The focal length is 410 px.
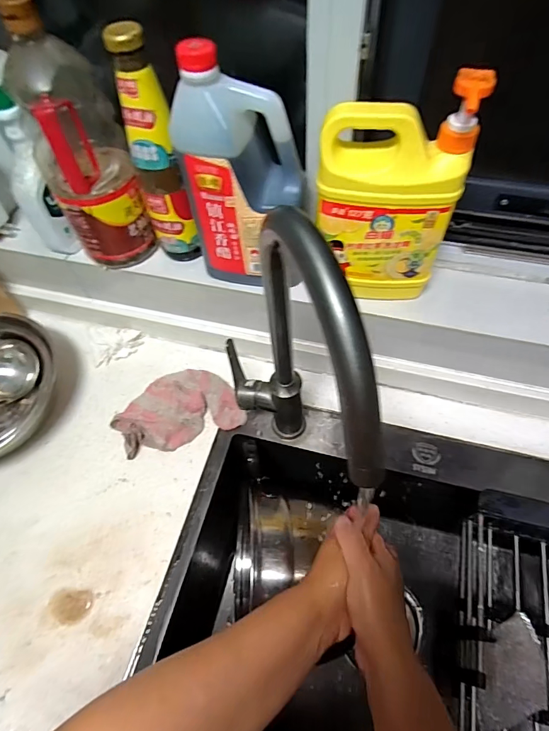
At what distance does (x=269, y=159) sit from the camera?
470 millimetres

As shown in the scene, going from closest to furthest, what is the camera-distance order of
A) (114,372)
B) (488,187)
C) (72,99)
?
1. (72,99)
2. (488,187)
3. (114,372)

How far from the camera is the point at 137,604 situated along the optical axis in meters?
0.485

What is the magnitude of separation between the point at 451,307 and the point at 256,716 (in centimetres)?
46.7

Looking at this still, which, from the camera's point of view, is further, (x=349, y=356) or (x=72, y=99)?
(x=72, y=99)

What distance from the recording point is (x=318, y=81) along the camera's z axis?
16.59 inches

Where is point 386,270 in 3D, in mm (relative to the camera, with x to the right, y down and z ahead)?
(132, -112, 486)

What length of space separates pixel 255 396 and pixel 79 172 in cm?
32.9

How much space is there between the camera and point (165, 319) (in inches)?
25.77

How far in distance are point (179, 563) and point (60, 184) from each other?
0.479m

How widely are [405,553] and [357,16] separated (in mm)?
725

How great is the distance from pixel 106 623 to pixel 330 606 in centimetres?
29.0

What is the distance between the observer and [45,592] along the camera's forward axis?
496mm

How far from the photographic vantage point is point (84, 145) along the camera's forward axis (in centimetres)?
46.7

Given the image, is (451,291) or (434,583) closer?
(451,291)

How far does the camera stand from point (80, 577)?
50.1 cm

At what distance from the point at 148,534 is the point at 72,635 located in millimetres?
128

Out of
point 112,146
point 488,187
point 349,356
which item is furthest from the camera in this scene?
point 488,187

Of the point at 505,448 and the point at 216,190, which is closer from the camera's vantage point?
the point at 216,190

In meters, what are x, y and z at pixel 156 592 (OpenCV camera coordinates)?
(-0.141, 0.271, 0.492)

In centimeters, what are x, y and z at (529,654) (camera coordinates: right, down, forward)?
(31.1, 35.3, 50.3)

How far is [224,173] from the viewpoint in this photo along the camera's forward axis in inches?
16.77

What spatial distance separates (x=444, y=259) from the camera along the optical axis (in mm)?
556
